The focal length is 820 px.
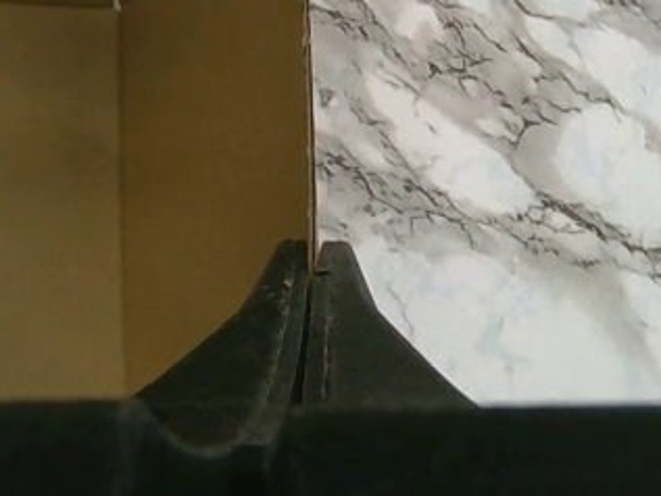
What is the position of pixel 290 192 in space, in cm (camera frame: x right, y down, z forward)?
(-0.8, -1.2, 17.4)

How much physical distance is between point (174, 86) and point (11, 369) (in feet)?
0.294

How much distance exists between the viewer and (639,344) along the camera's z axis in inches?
12.11

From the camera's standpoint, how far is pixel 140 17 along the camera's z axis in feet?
0.765

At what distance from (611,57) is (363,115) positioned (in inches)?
4.39

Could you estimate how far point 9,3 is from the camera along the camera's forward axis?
23.3cm

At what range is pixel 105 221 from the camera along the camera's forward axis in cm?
24.2

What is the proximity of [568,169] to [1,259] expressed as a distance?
196 millimetres

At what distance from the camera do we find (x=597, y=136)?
308mm

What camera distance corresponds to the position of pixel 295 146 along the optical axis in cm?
17.3

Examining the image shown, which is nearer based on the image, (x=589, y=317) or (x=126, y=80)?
(x=126, y=80)

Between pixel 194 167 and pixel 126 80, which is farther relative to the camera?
pixel 126 80

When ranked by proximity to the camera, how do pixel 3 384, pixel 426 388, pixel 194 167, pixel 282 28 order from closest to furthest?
1. pixel 426 388
2. pixel 282 28
3. pixel 194 167
4. pixel 3 384

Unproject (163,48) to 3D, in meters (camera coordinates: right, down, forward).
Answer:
(-0.046, -0.055, 0.222)

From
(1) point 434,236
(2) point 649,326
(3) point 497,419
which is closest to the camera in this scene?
(3) point 497,419

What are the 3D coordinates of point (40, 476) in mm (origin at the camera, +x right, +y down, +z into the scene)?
(-12, 9, 34)

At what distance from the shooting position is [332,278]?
12.5 cm

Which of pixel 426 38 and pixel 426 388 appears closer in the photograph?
pixel 426 388

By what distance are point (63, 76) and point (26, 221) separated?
0.044 m

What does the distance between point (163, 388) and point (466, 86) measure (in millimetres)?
225

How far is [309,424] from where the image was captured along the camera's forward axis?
1.40 inches

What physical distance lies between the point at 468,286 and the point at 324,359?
0.196m

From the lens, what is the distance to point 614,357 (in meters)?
0.303
